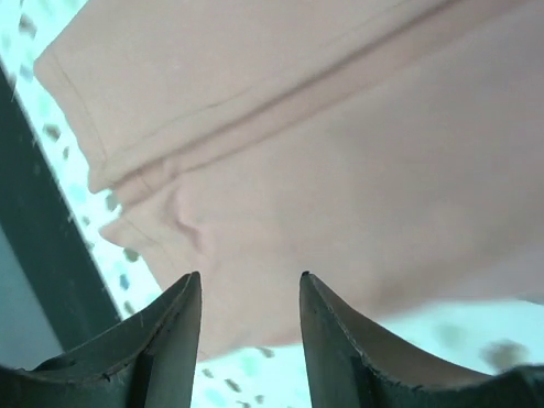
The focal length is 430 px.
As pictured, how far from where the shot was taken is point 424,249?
207mm

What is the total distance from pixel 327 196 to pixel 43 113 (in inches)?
9.20

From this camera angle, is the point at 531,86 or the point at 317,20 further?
the point at 317,20

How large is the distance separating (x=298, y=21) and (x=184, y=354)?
0.527 feet

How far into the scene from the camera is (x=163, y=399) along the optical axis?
0.279ft

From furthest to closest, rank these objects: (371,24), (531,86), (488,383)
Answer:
(371,24) → (531,86) → (488,383)

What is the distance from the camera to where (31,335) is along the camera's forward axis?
442mm

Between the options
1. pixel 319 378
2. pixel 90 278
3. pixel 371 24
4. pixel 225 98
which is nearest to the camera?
pixel 319 378

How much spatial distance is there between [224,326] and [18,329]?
299 mm

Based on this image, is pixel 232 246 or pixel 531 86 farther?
pixel 232 246

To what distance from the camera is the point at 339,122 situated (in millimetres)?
210

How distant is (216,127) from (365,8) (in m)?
0.099

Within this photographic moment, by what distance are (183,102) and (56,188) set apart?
158 millimetres

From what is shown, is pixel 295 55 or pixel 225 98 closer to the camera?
pixel 295 55

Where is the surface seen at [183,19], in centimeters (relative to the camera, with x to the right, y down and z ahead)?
(-4.8, -10.0, 23.8)

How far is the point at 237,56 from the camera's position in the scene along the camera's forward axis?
228 mm

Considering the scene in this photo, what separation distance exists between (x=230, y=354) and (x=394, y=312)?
129mm

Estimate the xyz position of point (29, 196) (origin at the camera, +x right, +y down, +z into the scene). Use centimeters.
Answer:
(-20.9, -0.7, 36.3)

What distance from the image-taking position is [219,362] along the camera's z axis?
0.307 meters

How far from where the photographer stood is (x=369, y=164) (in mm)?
209

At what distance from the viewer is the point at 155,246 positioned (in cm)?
30.3

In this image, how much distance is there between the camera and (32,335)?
0.440 m

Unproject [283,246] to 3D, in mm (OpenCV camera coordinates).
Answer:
(6, 25, 249)
